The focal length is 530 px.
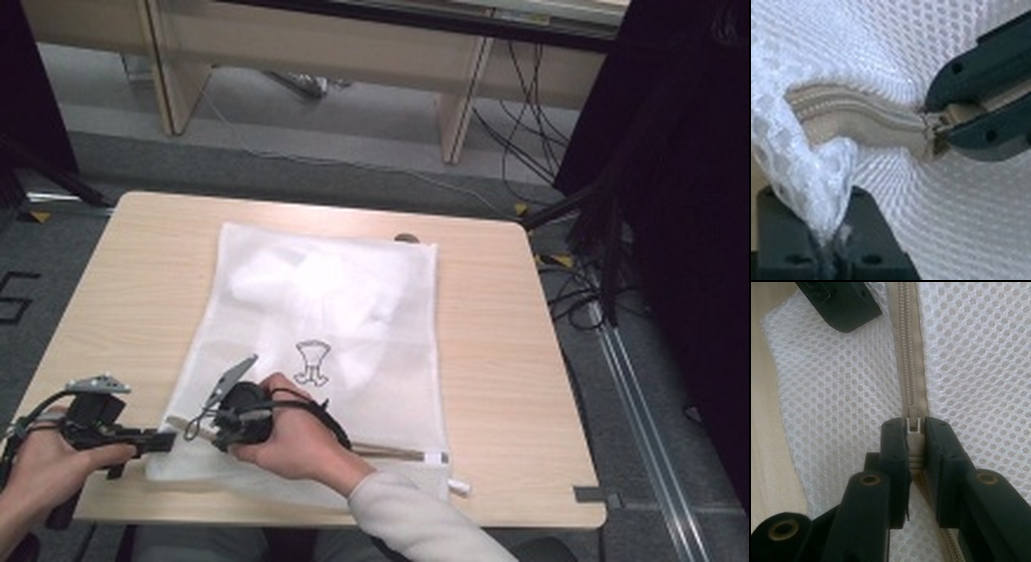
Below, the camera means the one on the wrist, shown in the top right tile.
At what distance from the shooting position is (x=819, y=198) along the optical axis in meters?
0.091

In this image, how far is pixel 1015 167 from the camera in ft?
0.597

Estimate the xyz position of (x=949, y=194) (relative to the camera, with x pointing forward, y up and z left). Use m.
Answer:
(0.168, -0.017, -0.017)

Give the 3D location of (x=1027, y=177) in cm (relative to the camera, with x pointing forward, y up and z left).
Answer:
(18.3, -1.3, -4.2)

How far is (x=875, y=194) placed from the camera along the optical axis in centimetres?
14.3

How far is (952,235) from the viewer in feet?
0.526

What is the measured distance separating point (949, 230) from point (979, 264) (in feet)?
0.043

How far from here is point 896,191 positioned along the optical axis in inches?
5.98

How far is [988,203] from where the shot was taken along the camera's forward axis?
6.84 inches

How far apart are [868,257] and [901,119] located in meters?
0.070

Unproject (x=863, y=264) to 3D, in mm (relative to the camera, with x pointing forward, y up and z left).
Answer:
(77, -18, 4)

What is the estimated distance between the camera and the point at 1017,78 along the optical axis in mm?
157

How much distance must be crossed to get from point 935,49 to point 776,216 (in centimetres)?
10.6

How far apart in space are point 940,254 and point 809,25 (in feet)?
0.250

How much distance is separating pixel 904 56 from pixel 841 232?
0.324ft

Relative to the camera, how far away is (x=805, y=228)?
88 mm

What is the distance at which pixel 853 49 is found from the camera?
0.164 m
